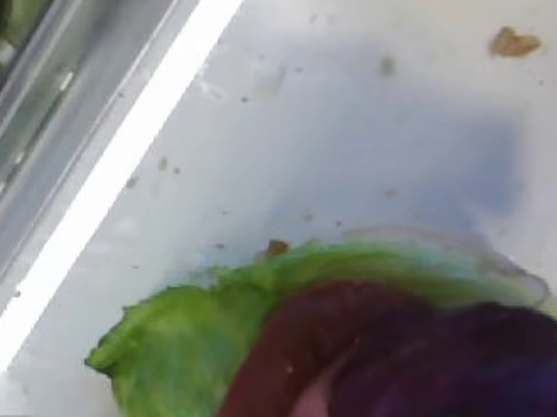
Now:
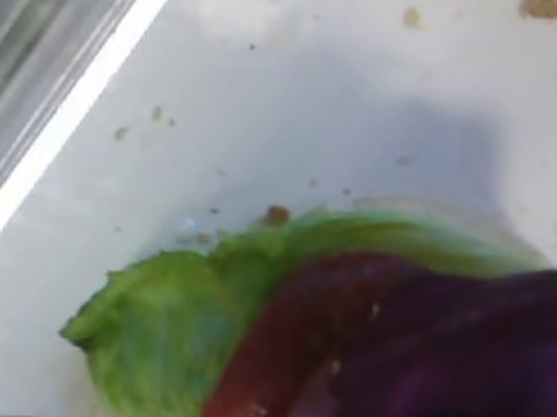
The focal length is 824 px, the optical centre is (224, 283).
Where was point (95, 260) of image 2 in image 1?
[115, 296]
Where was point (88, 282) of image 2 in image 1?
[109, 316]
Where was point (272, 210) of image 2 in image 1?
[272, 243]
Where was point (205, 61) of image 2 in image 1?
[204, 114]
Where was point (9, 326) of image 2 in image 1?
[45, 357]
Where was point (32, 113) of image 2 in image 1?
[56, 169]
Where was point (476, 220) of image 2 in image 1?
[462, 243]
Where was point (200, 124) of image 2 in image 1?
[203, 169]
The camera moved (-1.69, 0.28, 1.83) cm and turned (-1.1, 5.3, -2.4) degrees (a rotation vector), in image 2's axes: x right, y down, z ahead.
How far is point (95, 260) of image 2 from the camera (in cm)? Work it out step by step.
In image 1: (115, 296)
Lens distortion: small
Corrected for the turn = (115, 296) rotated by (1.1, -5.3, 2.4) degrees = (36, 274)
Parallax in x = 36 - 95 = -59 px
Pixels from centre = 36 - 224 = -188 px
Depth = (focal length · move right - pixels from centre · move ahead) / parallax = (824 · (-1.69) - (-188) · 1.83) / (-59) = (-1392.56 - (-344.04)) / (-59) = -1048.52 / (-59) = 17.8 cm
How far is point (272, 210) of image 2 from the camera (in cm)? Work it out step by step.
In image 1: (272, 243)
Lens distortion: small
Corrected for the turn = (272, 243) rotated by (1.1, -5.3, 2.4) degrees = (198, 228)
Parallax in x = 198 - 272 = -74 px
Pixels from centre = 198 - 224 = -26 px
Depth = (focal length · move right - pixels from centre · move ahead) / parallax = (824 · (-1.69) - (-26) · 1.83) / (-74) = (-1392.56 - (-47.58)) / (-74) = -1344.98 / (-74) = 18.2 cm
